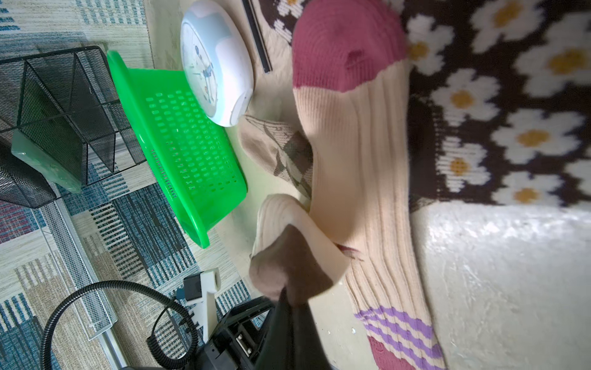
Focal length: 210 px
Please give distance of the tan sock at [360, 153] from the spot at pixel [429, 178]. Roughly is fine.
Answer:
Approximately 36 mm.
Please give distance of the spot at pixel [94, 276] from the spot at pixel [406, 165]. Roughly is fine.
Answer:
Approximately 878 mm.
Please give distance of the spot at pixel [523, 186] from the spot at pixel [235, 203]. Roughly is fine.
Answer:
Approximately 293 mm.
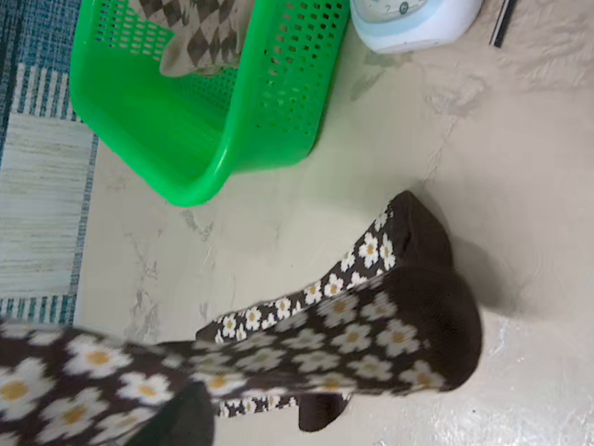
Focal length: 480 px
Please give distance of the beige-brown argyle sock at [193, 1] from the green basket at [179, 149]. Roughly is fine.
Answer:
Approximately 142 mm.
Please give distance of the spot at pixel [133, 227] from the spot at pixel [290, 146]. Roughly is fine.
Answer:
Approximately 374 mm.
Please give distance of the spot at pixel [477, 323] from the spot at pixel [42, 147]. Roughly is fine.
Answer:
Approximately 769 mm.
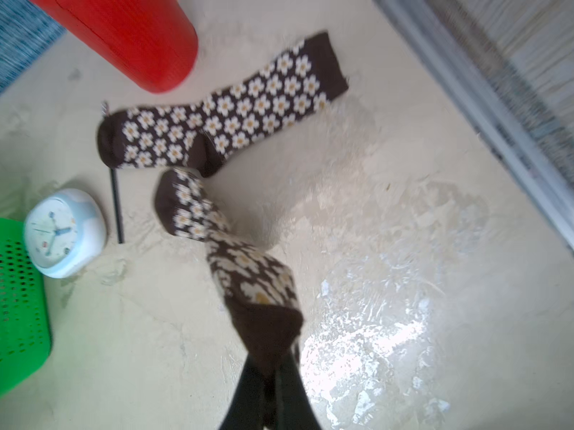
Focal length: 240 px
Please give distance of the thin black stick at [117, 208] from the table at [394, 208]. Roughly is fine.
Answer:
Approximately 348 mm.
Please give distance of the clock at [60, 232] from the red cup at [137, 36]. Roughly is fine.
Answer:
Approximately 244 mm.
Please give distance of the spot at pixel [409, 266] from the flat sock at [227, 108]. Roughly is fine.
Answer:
Approximately 270 mm.
